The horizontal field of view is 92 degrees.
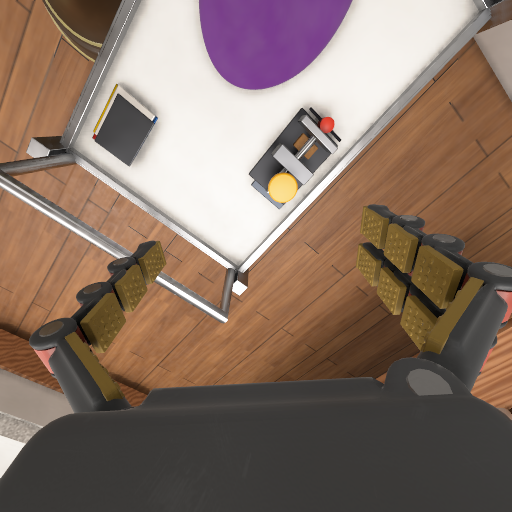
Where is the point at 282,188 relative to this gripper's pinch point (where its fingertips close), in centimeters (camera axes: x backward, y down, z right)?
(-32.9, -12.8, 5.1)

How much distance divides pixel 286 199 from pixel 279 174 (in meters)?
0.052

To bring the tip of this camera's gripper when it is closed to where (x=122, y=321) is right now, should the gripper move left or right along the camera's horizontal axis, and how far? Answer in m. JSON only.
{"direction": "left", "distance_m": 0.067}

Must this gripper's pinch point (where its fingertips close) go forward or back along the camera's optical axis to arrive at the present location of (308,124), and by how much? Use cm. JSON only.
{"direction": "forward", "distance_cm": 29.8}

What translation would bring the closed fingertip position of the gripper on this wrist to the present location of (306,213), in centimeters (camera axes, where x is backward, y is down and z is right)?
(-132.6, -24.9, 30.2)

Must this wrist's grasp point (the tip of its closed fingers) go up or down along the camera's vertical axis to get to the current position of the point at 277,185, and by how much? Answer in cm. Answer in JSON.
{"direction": "up", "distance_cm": 13.3}

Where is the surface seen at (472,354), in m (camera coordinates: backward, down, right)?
(-0.061, 0.024, 0.053)

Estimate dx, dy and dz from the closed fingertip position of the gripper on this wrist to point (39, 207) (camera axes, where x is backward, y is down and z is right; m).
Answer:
(-0.225, -0.069, -0.346)

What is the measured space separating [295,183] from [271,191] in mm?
50

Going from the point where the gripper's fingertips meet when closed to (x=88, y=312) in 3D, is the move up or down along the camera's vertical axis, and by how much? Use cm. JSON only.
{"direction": "down", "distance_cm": 3.2}

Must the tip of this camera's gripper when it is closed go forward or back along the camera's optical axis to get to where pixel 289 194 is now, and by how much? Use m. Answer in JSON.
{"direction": "forward", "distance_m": 0.335}

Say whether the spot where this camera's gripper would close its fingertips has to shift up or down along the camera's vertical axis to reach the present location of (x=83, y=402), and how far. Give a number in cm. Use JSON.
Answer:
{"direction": "down", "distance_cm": 5.0}

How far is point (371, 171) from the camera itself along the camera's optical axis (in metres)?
1.382

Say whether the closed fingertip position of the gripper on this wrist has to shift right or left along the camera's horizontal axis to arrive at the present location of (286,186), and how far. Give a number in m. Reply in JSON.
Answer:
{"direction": "right", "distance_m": 0.058}

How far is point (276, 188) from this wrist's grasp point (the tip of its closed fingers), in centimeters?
35.5

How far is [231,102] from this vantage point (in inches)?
19.73

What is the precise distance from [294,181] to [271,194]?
5.2 centimetres

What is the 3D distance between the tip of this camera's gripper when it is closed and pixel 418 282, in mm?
94

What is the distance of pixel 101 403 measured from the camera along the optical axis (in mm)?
69

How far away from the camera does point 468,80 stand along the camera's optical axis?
1.188m
